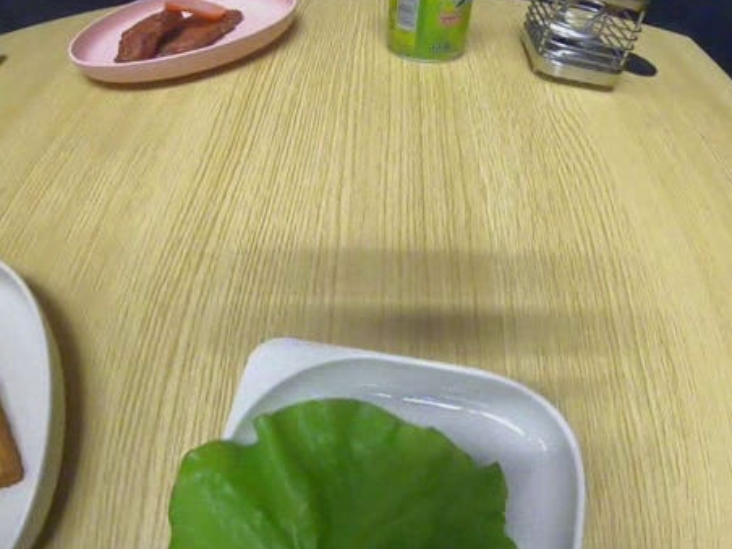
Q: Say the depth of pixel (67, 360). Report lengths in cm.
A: The depth is 21.7cm.
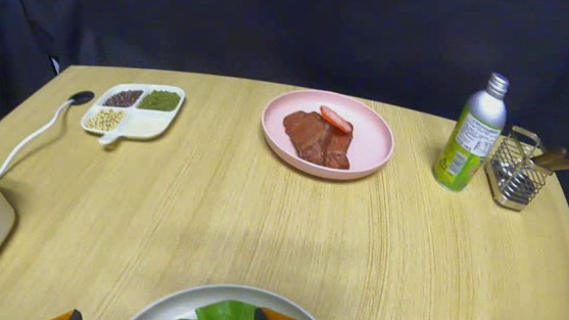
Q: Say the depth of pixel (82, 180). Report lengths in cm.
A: The depth is 38.7cm.
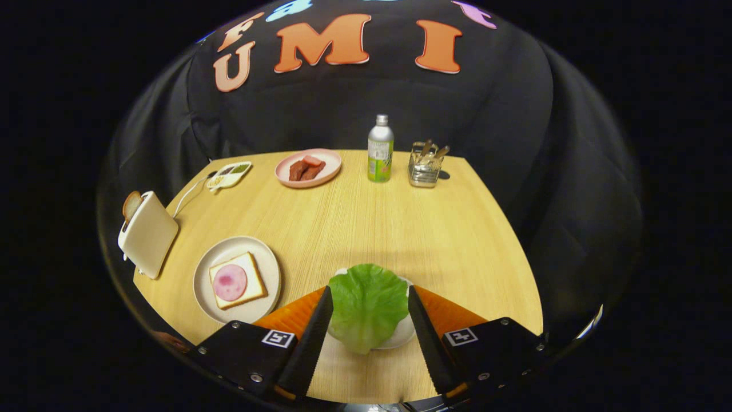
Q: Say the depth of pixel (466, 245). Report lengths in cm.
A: The depth is 31.8cm.
